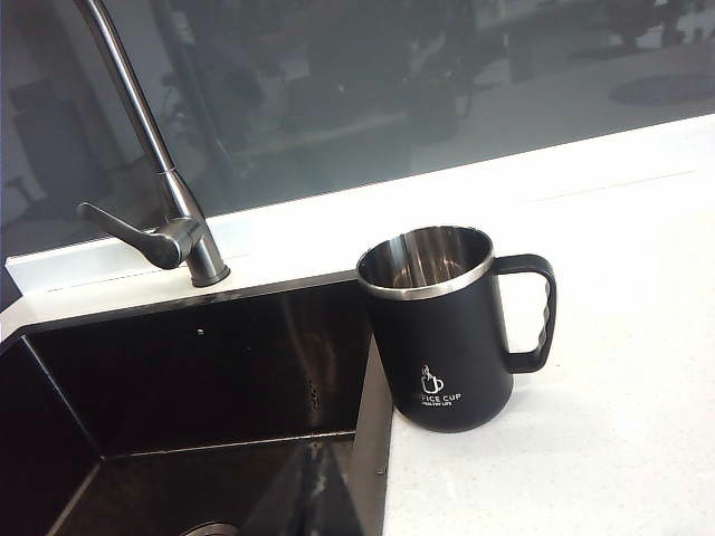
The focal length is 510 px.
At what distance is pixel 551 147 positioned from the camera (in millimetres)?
586

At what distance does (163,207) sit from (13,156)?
0.848ft

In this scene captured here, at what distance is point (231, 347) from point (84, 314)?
0.209 meters

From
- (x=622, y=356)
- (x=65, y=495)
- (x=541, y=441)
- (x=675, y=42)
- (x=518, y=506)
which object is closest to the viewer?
(x=518, y=506)

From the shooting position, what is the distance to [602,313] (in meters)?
0.390

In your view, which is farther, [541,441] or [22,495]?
[22,495]

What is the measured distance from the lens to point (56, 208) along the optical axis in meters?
0.699

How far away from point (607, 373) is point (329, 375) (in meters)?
0.317

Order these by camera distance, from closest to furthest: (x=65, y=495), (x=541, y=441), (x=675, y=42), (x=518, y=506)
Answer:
(x=518, y=506), (x=541, y=441), (x=675, y=42), (x=65, y=495)

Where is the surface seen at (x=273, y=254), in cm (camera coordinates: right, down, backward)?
(-11.7, -1.6, -65.6)

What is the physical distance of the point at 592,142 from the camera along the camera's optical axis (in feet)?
1.856

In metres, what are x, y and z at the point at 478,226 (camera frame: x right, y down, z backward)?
(0.132, -0.046, -0.582)

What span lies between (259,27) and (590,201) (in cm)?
41.4

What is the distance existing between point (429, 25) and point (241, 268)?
0.356m

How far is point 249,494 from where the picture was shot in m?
0.568

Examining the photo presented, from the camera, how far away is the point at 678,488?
25.4cm

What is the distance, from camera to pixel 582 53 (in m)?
0.540

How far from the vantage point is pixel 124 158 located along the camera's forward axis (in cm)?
65.4

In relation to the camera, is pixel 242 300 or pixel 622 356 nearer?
pixel 622 356

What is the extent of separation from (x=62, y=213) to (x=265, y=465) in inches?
17.31

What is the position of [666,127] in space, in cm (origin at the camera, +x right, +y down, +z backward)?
(32.5, -14.9, -54.9)

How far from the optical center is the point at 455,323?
27.9 centimetres

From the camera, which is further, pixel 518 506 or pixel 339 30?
pixel 339 30
